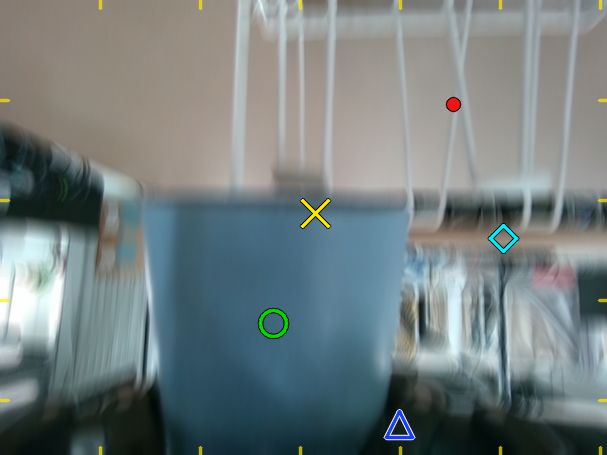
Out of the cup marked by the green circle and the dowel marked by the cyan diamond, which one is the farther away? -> The farther one is the dowel.
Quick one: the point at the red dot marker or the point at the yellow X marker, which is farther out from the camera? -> The point at the red dot marker.
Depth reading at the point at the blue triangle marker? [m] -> About 0.096 metres.
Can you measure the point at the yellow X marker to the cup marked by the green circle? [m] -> Estimated: 0.026 metres.
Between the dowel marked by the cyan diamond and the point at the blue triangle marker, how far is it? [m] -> Close to 0.108 metres.
